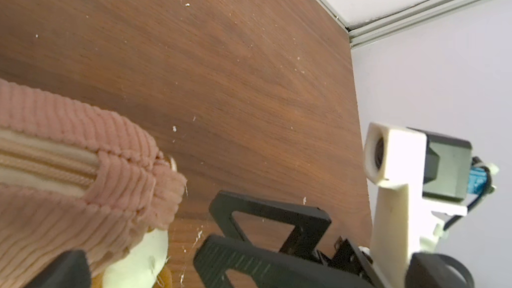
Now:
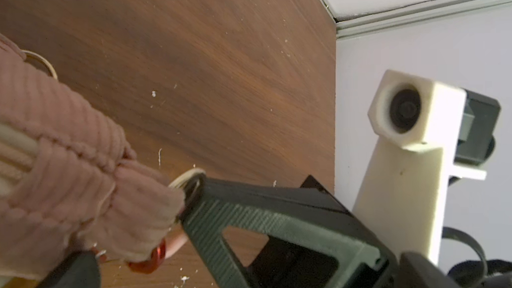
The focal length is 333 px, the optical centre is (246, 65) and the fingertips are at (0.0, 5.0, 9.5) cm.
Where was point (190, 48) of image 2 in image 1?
[205, 80]
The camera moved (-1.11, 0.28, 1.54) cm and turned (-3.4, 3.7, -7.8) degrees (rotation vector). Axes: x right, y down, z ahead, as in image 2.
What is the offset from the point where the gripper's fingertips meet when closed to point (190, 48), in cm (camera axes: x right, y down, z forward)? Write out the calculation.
In image 1: (205, 80)
Lens distortion: small
Corrected for the turn = (205, 80) rotated by (3.4, -3.7, 7.8) degrees = (183, 53)
Disparity in x = 183 - 190 = -7 px, too small to triangulate
Estimated depth ≈ 34.5 cm
Right of the camera ≈ -5.8 cm
Down from the camera ≈ -1.6 cm
Offset = (right, down, depth) - fingertips = (-5.8, -1.6, 34.5) - (0.0, 5.0, 9.5) = (-5.8, -6.6, 25.0) cm
Between the fingers? no
